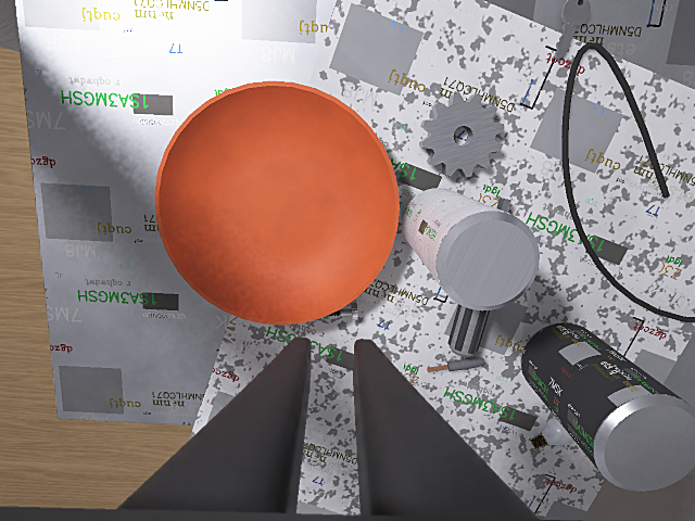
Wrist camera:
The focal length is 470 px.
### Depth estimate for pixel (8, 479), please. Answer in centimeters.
Around 139.4cm

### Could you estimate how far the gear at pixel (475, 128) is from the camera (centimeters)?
Around 33.9cm

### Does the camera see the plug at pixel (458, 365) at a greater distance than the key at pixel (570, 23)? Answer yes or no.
Yes

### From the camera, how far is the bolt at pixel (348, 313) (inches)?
Around 14.7in

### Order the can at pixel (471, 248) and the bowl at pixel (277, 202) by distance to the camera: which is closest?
The can

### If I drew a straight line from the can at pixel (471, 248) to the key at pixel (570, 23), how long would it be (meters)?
Around 0.210m

